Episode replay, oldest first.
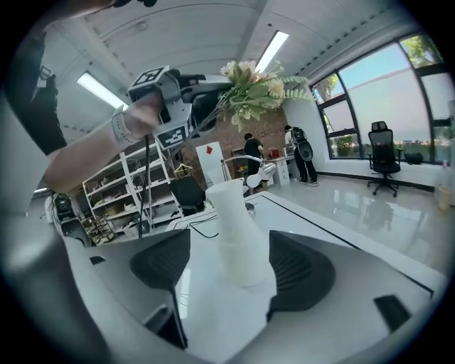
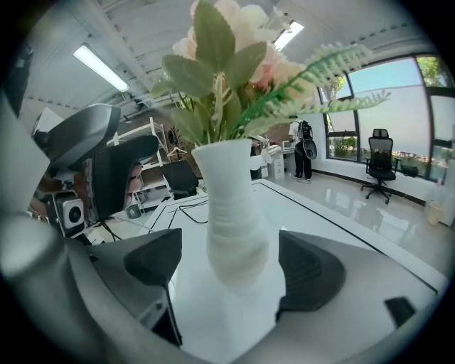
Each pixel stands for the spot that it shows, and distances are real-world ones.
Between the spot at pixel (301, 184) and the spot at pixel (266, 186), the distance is 2.21 meters.
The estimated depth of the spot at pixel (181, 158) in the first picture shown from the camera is 2.41 meters.
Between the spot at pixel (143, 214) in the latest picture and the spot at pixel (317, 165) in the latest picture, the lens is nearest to the spot at pixel (143, 214) in the latest picture.
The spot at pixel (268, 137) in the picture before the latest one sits 3.11 meters from the camera.
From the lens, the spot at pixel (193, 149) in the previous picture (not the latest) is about 2.80 meters away.
